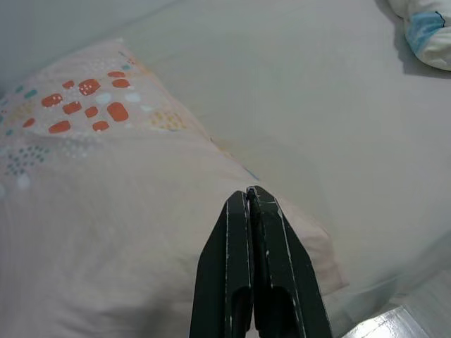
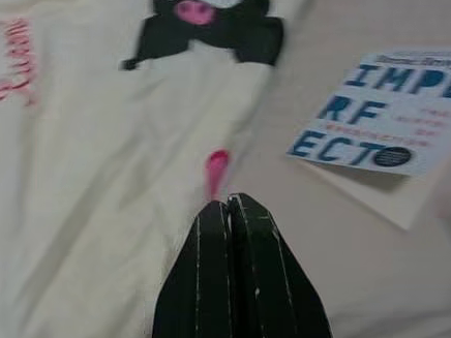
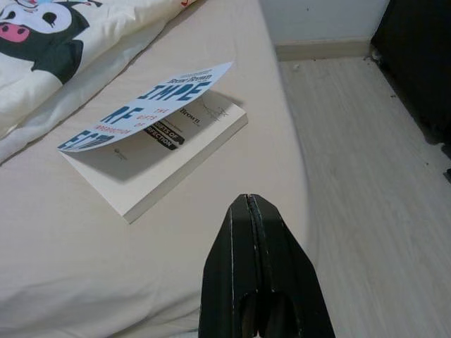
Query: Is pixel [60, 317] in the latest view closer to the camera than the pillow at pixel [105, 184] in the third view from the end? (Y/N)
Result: Y
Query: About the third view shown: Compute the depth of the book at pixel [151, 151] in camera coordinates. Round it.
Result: ~35cm
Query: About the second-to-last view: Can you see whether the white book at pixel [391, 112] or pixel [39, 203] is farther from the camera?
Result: the white book at pixel [391, 112]
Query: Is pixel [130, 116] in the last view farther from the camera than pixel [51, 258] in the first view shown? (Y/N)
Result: Y
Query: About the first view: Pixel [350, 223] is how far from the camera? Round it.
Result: ~39cm
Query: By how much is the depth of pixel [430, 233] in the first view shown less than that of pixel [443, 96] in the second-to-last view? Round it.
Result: 8cm
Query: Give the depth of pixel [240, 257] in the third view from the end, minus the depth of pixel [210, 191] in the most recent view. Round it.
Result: -25cm
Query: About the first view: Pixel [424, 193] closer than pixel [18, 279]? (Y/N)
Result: N
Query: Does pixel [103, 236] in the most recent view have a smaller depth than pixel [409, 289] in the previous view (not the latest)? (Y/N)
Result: Y
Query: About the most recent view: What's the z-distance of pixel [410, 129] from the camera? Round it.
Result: ~89cm
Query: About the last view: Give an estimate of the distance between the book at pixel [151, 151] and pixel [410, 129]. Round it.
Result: ~86cm
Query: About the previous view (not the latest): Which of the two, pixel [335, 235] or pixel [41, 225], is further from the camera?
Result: pixel [335, 235]
